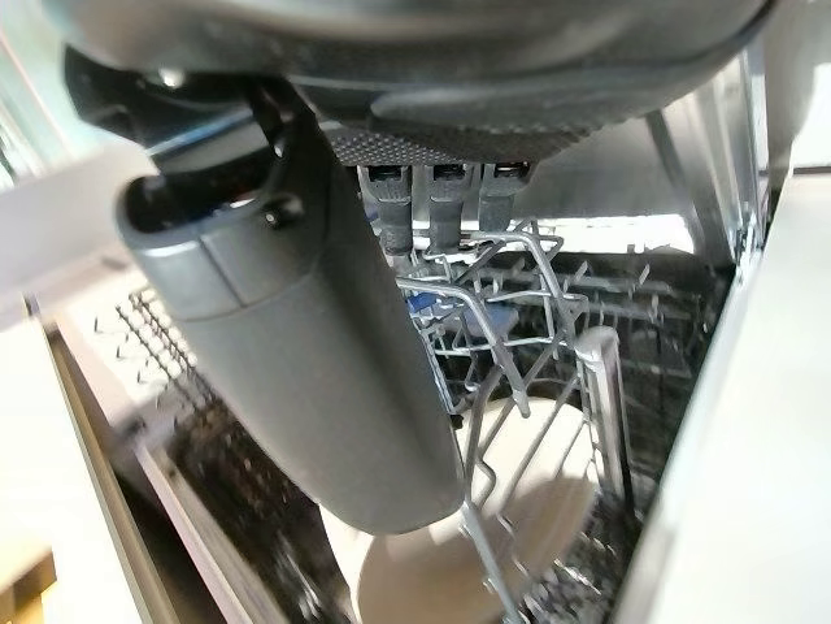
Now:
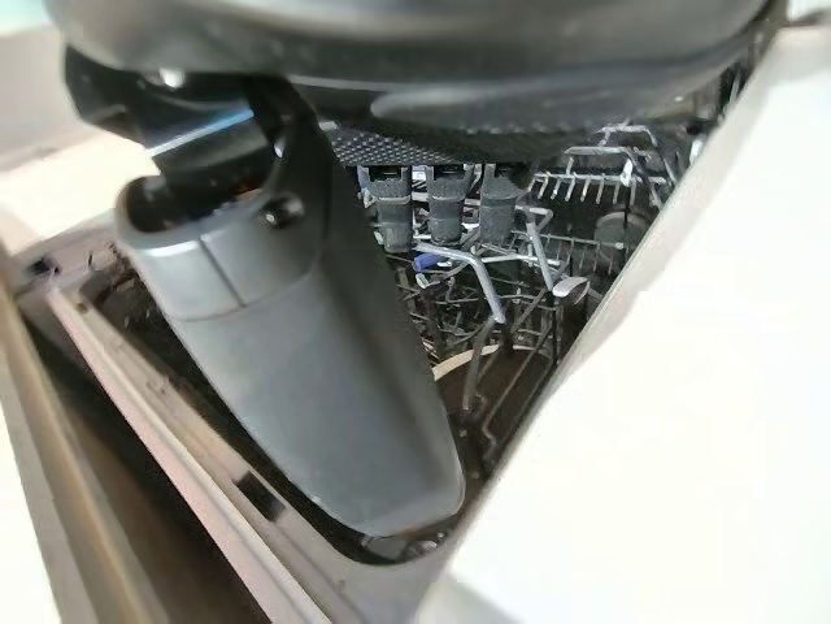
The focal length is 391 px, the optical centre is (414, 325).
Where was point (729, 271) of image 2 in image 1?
[743, 512]
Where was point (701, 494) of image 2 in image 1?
out of view
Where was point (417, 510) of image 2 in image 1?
moved
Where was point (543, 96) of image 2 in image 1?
on the gripper
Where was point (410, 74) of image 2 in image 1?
on the gripper
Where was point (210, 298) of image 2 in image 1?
on the gripper
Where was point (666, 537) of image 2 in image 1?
out of view
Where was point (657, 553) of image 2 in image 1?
out of view
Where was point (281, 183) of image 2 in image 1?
on the gripper
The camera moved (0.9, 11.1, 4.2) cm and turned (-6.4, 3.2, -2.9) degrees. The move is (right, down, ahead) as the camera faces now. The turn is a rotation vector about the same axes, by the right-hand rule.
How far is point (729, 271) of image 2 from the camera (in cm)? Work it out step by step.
Same point in image 1: (743, 512)
Lens distortion: small
Without the rotation = (743, 512) rotated by (6.4, -3.2, 2.9) degrees = (686, 469)
Disparity in y = 469 - 271 = 198 px
Pixels from centre = 469 - 325 = 144 px
Depth = (focal length * move down - pixels from centre * move ahead) / disparity = (391 * 11.1 - 144 * 4.2) / 198 = (4340.1 - 604.8) / 198 = 3735.3 / 198 = 18.9 cm
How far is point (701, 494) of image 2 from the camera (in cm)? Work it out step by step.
Same point in image 1: out of view, so can't triangulate
Depth ≈ 11.0 cm
